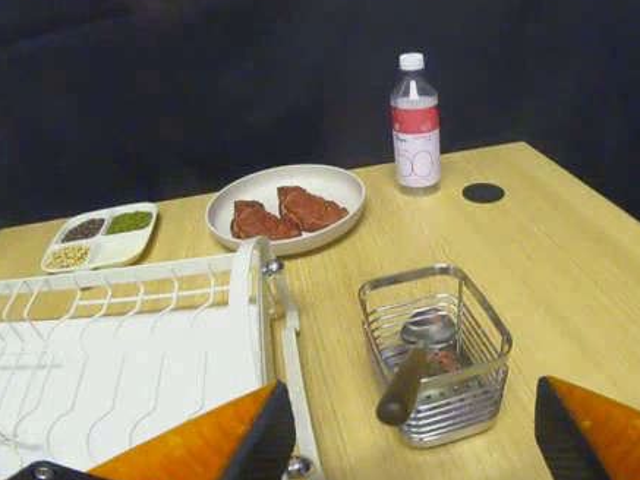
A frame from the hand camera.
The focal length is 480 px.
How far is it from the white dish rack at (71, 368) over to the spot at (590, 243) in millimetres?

537 millimetres

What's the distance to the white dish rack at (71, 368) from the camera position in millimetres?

397 millimetres

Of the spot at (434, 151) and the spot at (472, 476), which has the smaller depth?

the spot at (472, 476)

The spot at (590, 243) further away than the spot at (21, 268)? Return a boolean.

false

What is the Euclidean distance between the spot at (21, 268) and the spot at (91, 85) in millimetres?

326 millimetres

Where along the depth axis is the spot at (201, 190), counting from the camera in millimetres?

758 millimetres

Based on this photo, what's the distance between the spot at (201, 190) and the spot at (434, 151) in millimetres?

385 millimetres

